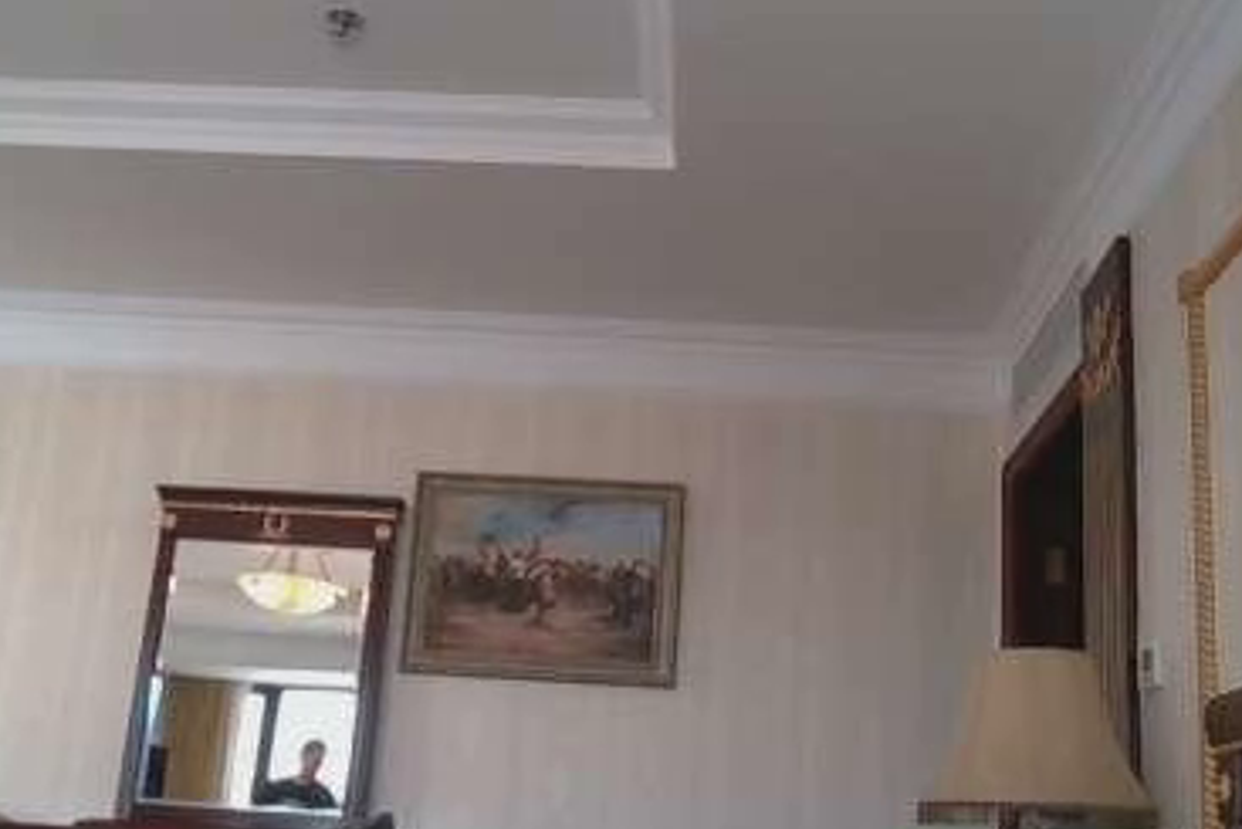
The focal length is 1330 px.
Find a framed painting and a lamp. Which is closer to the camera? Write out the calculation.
Framed painting: at (539, 576), depth ~ 387.3 cm
Lamp: at (1037, 749), depth ~ 235.6 cm
Compare the depths: 235.6 < 387.3
Answer: lamp
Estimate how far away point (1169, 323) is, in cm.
253.4
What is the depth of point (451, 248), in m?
3.617
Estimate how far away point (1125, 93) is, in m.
2.710
